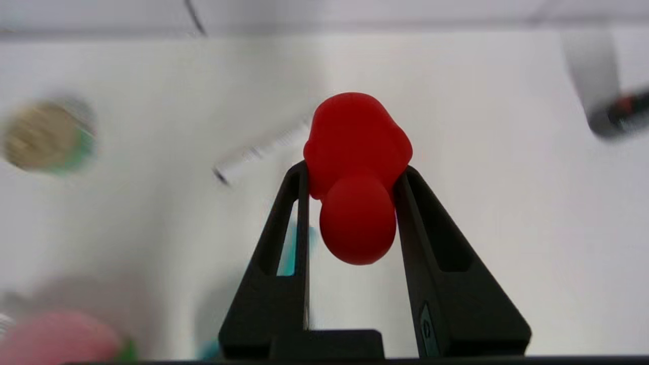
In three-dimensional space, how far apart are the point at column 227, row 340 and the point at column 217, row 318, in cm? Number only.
28.3

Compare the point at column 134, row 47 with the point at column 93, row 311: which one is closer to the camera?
point at column 93, row 311

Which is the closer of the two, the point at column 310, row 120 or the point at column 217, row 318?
point at column 217, row 318

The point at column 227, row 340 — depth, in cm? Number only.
6.2

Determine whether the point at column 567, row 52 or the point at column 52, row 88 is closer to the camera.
point at column 52, row 88

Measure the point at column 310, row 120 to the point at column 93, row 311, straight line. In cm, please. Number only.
28.4

